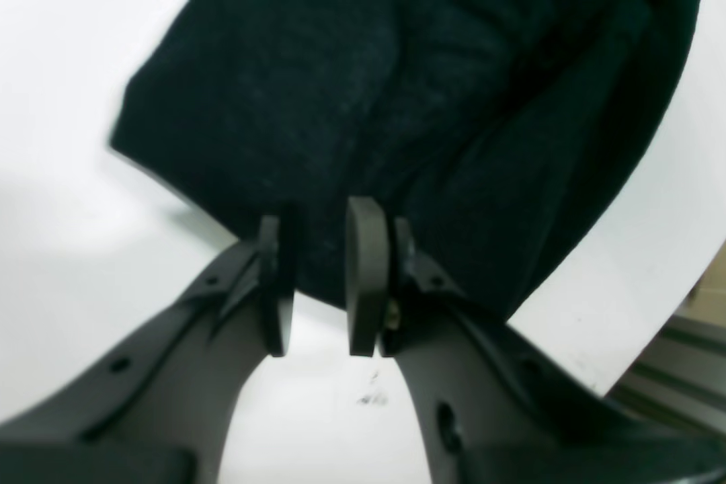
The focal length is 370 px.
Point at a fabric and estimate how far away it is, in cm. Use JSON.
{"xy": [468, 109], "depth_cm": 15.4}
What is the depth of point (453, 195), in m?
0.155
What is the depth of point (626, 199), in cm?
18.7
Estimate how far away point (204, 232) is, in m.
0.160
